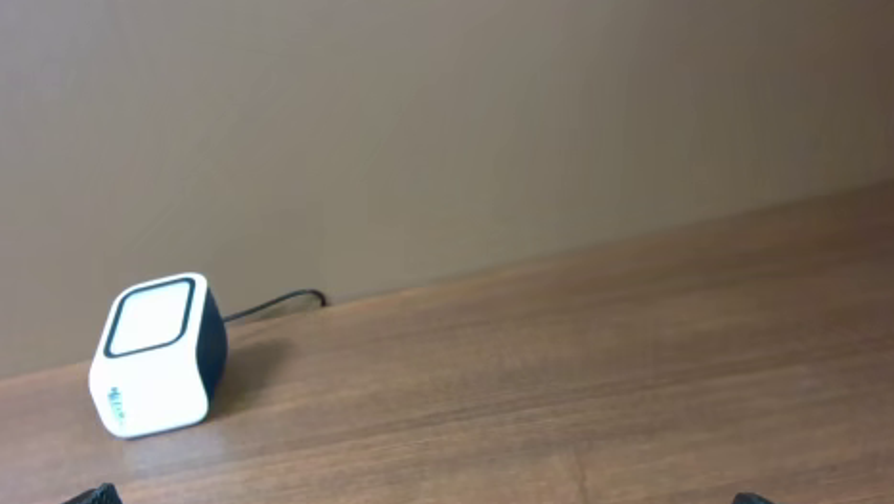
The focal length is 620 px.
Prompt: What's the camera depth reading for the scanner?
Response: ~48.1 cm

Prompt: In the real world, how wide is the scanner?
Response: ~11.1 cm

